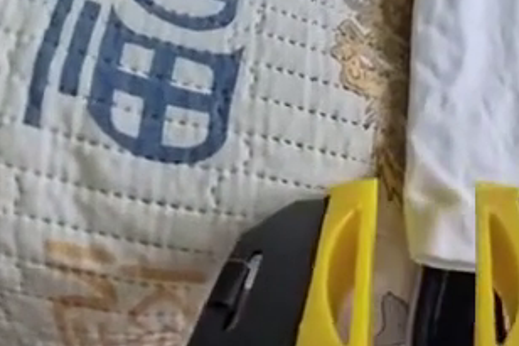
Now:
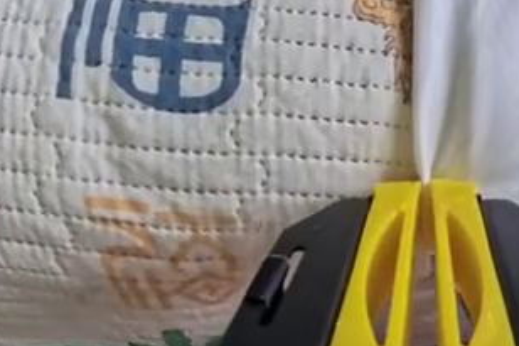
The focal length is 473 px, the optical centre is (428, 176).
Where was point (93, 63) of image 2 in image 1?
[68, 91]
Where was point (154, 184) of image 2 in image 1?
[122, 235]
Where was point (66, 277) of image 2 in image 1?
[8, 322]
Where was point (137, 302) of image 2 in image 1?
out of view
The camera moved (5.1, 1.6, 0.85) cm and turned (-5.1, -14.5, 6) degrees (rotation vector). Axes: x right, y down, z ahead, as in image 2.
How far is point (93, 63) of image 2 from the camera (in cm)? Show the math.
Match in image 1: (68, 91)
Lens distortion: too large to triangulate
Depth ≈ 20.1 cm
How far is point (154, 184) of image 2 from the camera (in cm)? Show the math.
Match in image 1: (122, 235)
Lens distortion: too large to triangulate
Depth ≈ 21.2 cm
